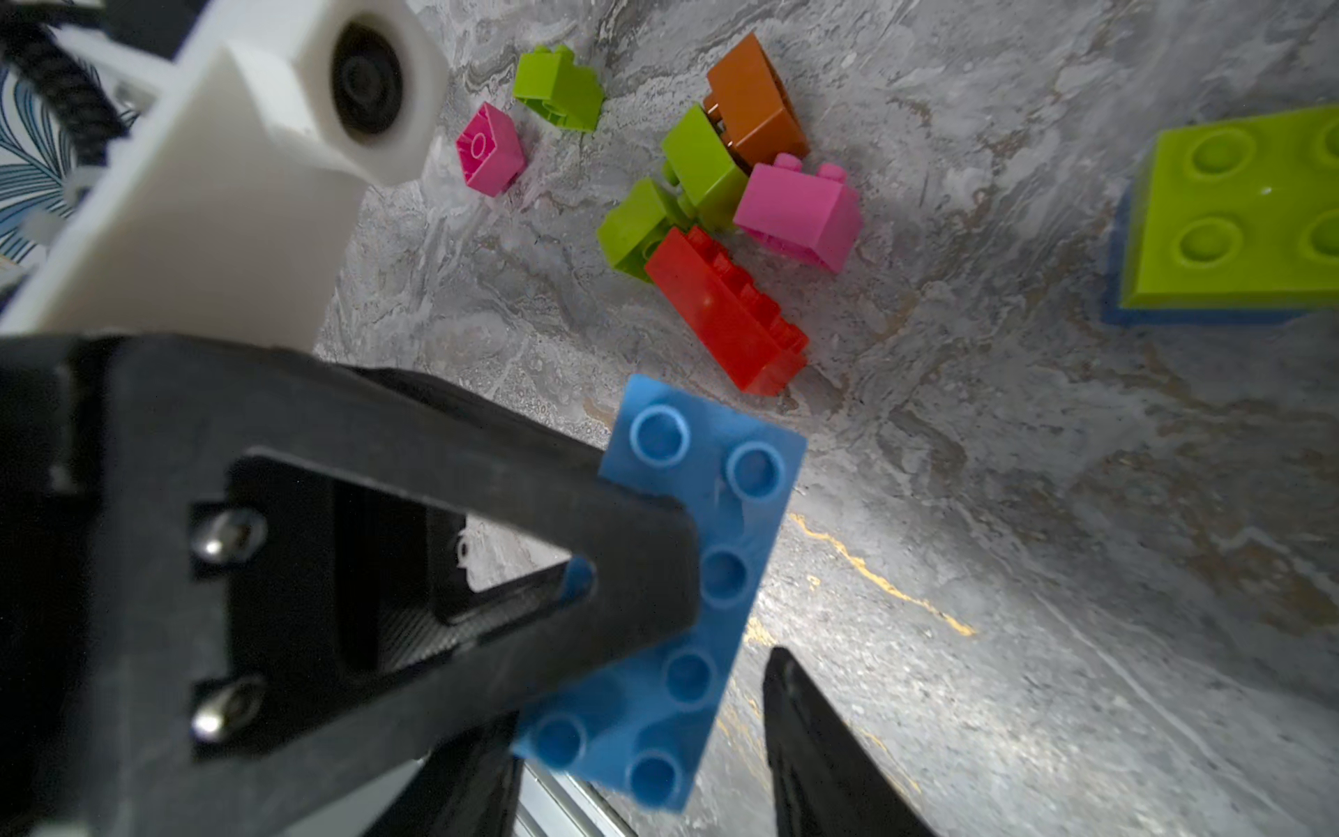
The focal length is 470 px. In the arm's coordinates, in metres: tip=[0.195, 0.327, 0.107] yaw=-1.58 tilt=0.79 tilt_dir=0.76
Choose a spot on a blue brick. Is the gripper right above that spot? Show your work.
Blue brick: at (621, 730)
Where the gripper would land: (652, 677)
Error right in the picture ~ 0.008 m, ignoring height (the point only appears left of the landing spot because of the viewpoint)
Error up in the picture ~ 0.002 m
Picture right, in the arm's axes = (cos(yaw), sin(yaw)) = (cos(-1.58), sin(-1.58)) = (-0.009, -1.000)
Picture up, in the arm's axes = (-sin(yaw), cos(yaw)) = (1.000, -0.009)
Move = error right * picture right + error up * picture up = 0.008 * (-0.009, -1.000) + 0.002 * (1.000, -0.009) = (0.002, -0.008) m
New position = tip + move = (0.195, 0.327) + (0.002, -0.008) = (0.197, 0.319) m
Distance to move = sqrt(0.002**2 + (-0.008)**2) = 0.008 m
Lined up (within 0.02 m)? 0.008 < 0.02, so yes
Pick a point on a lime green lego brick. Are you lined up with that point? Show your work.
Lime green lego brick: at (555, 88)
Where the gripper would land: (652, 677)
Error right in the picture ~ -0.100 m
Error up in the picture ~ 0.198 m
Picture right, in the arm's axes = (cos(yaw), sin(yaw)) = (cos(-1.58), sin(-1.58)) = (-0.009, -1.000)
Picture up, in the arm's axes = (-sin(yaw), cos(yaw)) = (1.000, -0.009)
Move = error right * picture right + error up * picture up = -0.100 * (-0.009, -1.000) + 0.198 * (1.000, -0.009) = (0.199, 0.098) m
New position = tip + move = (0.195, 0.327) + (0.199, 0.098) = (0.394, 0.425) m
Distance to move = sqrt(0.199**2 + 0.098**2) = 0.222 m
Lined up (within 0.02 m)? 0.222 >= 0.02, so no
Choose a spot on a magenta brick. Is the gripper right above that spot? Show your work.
Magenta brick: at (797, 210)
Where the gripper would land: (652, 677)
Error right in the picture ~ 0.011 m
Error up in the picture ~ 0.114 m
Picture right, in the arm's axes = (cos(yaw), sin(yaw)) = (cos(-1.58), sin(-1.58)) = (-0.009, -1.000)
Picture up, in the arm's axes = (-sin(yaw), cos(yaw)) = (1.000, -0.009)
Move = error right * picture right + error up * picture up = 0.011 * (-0.009, -1.000) + 0.114 * (1.000, -0.009) = (0.114, -0.012) m
New position = tip + move = (0.195, 0.327) + (0.114, -0.012) = (0.309, 0.315) m
Distance to move = sqrt(0.114**2 + (-0.012)**2) = 0.115 m
Lined up (within 0.02 m)? 0.115 >= 0.02, so no
